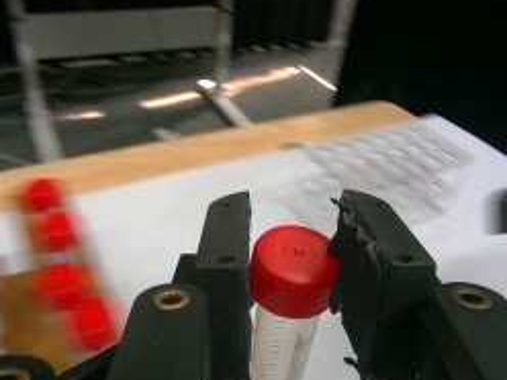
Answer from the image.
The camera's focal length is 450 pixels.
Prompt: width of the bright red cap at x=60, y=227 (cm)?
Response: ~1.6 cm

